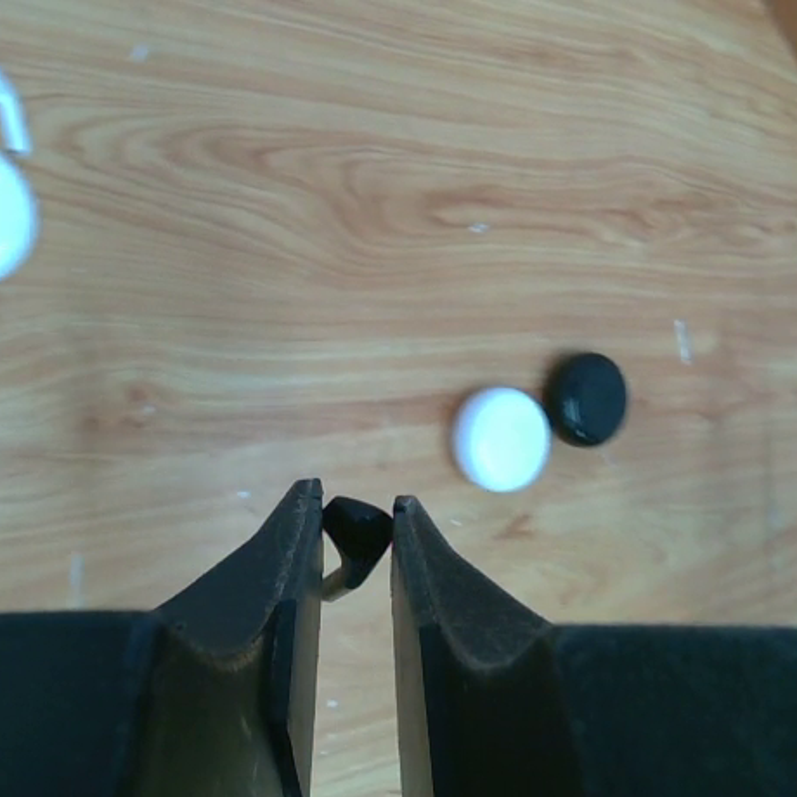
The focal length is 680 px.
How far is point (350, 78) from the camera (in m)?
0.295
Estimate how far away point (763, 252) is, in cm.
43.0
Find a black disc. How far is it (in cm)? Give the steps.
Location: (584, 394)
Edge pixels: (585, 354), (585, 446)
Apparent span = 446 - 354 = 92 px
Real span ≈ 4.6 cm
Depth = focal length · real span / apparent span = 680 · 4.6 / 92 = 34.0 cm
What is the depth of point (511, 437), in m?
0.314
